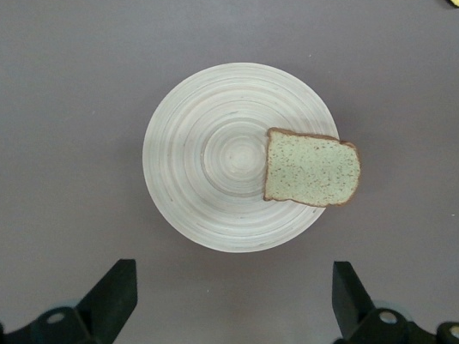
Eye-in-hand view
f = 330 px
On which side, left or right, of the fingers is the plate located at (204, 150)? left
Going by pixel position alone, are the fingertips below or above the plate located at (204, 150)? Below
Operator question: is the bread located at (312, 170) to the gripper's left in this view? Nope
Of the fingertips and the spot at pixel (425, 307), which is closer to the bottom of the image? The spot at pixel (425, 307)
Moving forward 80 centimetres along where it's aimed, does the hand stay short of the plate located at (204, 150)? Nope
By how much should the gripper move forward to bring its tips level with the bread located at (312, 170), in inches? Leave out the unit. 13.2
